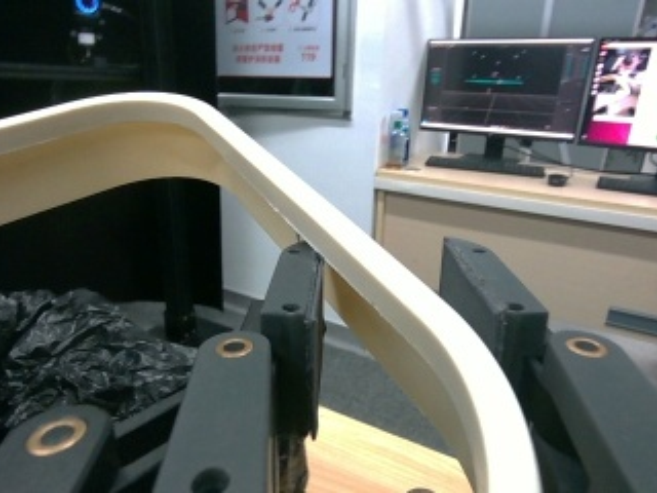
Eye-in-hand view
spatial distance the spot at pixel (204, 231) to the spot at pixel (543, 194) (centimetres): 121.2
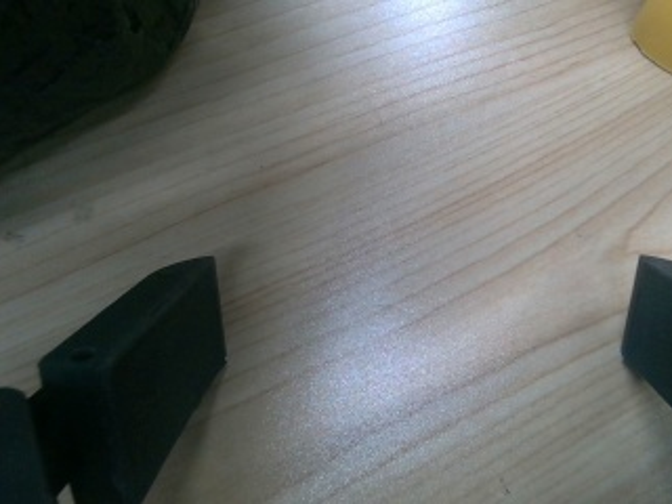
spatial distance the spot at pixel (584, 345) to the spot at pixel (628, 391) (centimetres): 1.3
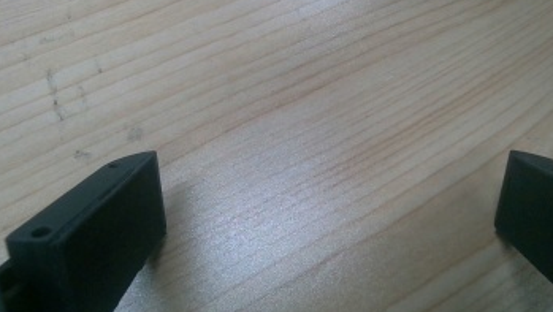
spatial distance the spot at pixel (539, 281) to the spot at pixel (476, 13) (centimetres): 9.7
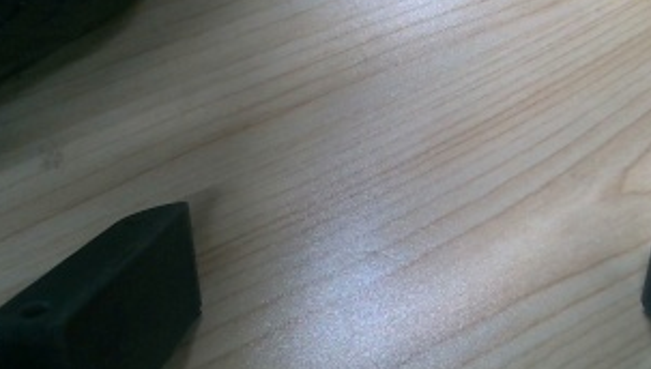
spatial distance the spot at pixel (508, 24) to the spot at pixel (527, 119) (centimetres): 3.2
